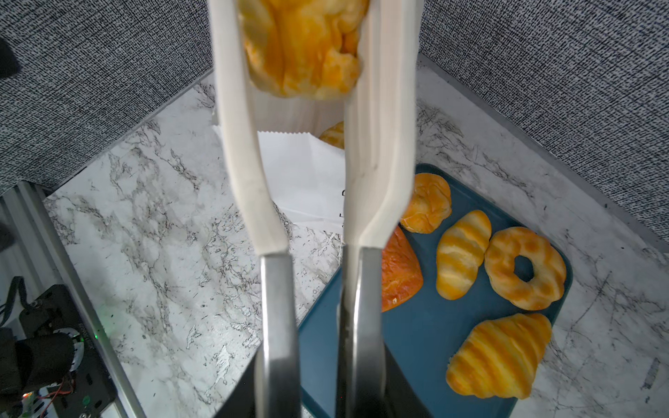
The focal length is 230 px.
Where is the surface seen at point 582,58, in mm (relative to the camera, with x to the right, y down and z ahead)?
(352, -181, 319)

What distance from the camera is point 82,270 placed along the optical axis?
0.39 meters

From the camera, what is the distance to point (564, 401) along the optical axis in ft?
1.00

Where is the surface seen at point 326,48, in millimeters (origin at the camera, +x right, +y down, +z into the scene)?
(1, -46, 75)

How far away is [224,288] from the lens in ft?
1.21

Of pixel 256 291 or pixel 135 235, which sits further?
pixel 135 235

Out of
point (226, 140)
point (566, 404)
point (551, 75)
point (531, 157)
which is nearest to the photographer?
point (226, 140)

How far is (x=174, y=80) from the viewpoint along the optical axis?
0.51 meters

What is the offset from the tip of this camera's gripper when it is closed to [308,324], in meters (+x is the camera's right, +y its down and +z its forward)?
(-0.022, 0.120, 0.250)

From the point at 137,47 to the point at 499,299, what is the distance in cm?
72.4

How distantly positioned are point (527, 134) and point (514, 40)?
0.15 m

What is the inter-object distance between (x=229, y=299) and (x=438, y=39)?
57.3 centimetres

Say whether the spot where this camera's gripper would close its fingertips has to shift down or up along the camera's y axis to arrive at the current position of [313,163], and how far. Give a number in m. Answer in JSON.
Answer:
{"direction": "up", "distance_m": 0.073}

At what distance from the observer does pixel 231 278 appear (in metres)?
0.37

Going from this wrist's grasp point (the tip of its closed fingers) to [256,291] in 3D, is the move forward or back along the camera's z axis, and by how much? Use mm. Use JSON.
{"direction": "forward", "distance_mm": 270}

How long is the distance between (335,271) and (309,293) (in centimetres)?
5.0

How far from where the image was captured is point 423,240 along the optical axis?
36.3cm

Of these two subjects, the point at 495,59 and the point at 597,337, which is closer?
the point at 597,337

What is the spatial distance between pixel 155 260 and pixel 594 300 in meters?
0.67

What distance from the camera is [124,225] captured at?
0.41 metres

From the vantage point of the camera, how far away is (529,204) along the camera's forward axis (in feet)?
1.23

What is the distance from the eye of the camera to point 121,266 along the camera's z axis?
1.271 feet

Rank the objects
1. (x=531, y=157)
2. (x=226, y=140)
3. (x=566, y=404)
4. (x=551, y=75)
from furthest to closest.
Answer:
(x=531, y=157), (x=551, y=75), (x=566, y=404), (x=226, y=140)

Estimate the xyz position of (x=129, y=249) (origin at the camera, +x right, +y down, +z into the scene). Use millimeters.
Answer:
(-330, 77, 395)

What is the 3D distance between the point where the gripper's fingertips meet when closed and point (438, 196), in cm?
29.8

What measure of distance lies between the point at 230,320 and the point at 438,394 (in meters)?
0.31
